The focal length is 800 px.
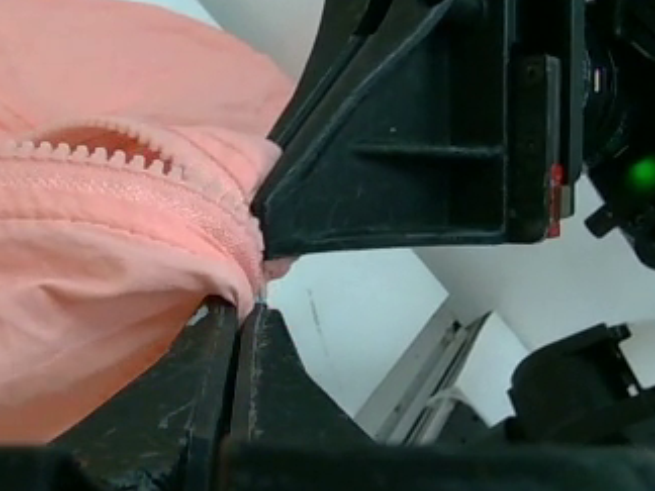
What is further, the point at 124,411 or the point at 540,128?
the point at 540,128

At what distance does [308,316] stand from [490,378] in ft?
0.69

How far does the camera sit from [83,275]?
0.427ft

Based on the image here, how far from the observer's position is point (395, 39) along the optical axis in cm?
19.2

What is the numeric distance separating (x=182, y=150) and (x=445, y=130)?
91mm

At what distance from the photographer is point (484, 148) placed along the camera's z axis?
0.687 feet

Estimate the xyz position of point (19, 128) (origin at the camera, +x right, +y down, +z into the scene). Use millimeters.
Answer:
(-177, -67, 445)

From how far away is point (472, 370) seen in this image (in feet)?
2.23

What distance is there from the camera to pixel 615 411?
0.44 metres

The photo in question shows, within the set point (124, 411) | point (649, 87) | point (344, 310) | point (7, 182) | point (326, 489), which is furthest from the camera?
point (344, 310)

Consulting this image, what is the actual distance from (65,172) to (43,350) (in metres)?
0.03

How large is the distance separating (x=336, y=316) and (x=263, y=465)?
56.2cm

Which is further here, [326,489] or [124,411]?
[124,411]

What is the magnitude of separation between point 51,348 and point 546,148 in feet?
0.45

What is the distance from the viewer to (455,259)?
0.81 m

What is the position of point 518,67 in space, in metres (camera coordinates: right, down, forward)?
(0.050, -0.047, 0.212)

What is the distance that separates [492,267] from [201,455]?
0.73 metres

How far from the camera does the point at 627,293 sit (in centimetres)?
74.9

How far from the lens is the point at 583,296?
30.13 inches

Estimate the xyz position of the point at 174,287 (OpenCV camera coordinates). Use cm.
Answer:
(-2.6, 0.7, 13.2)

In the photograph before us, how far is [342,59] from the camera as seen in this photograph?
19.6cm

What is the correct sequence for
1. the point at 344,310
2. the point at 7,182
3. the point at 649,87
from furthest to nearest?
the point at 344,310 > the point at 649,87 > the point at 7,182

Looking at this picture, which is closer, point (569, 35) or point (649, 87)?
point (569, 35)
